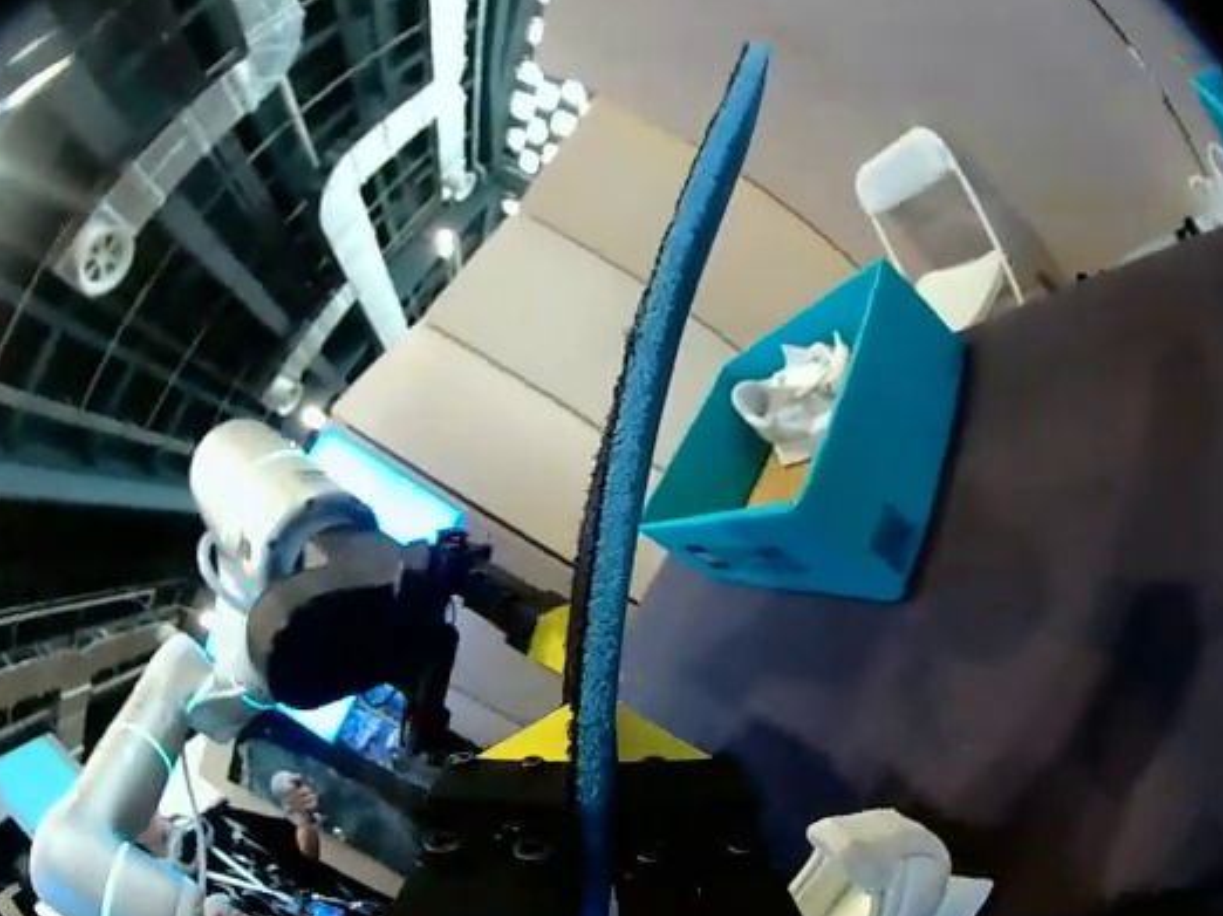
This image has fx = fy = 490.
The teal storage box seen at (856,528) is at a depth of 34 centimetres.
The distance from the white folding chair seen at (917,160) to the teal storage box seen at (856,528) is 126 centimetres.
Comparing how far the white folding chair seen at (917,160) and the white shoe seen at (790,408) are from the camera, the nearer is the white shoe.
